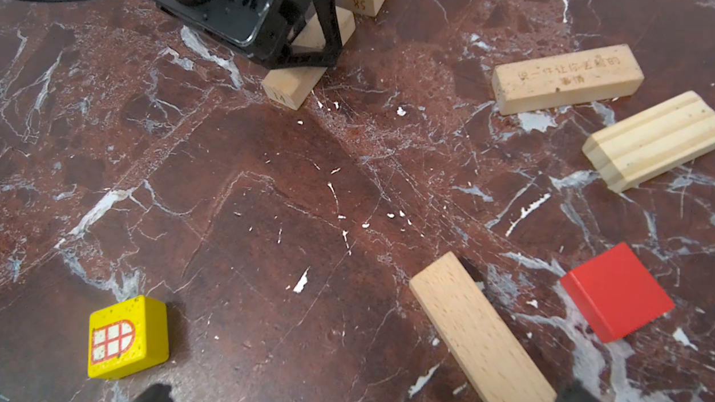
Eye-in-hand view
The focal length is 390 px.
Q1. Which 3D move takes the yellow cube near <129, 333> to the red cube near <619, 297>, stated as camera left/right, up/down and forward/back distances?
(A) 223 millimetres to the left, 21 millimetres down, 19 millimetres back
(B) 223 millimetres to the left, 21 millimetres up, 19 millimetres back
(C) 223 millimetres to the right, 21 millimetres up, 19 millimetres back
(D) 223 millimetres to the right, 21 millimetres down, 19 millimetres back
A1. (C) 223 millimetres to the right, 21 millimetres up, 19 millimetres back

Q2. Robot gripper fingers open to 60 millimetres: is the red cube near <619, 297> narrow enough to fit between them?
(A) No
(B) Yes
A2. (B) Yes

Q3. Horizontal position check: is the yellow cube near <129, 333> right or left of the pale wedge-like block near <593, 74> in the image?
(A) left
(B) right
A3. (A) left

Q4. Can you confirm whether the pale wedge-like block near <593, 74> is wider than 13 millimetres?
(A) No
(B) Yes
A4. (B) Yes

